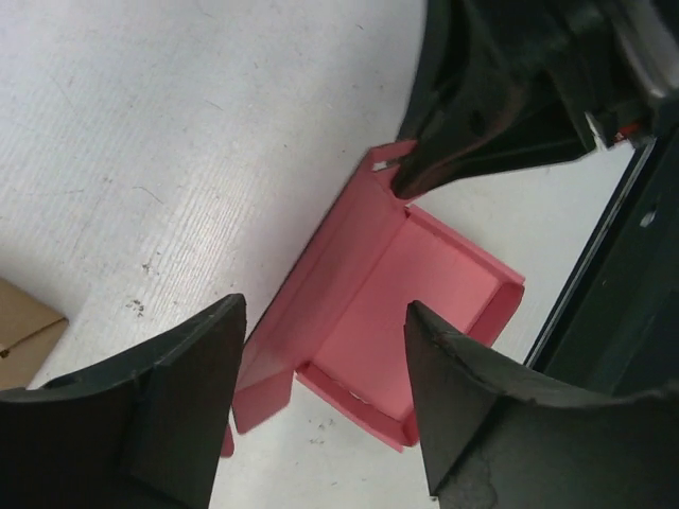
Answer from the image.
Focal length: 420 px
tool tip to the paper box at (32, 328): 17.6cm
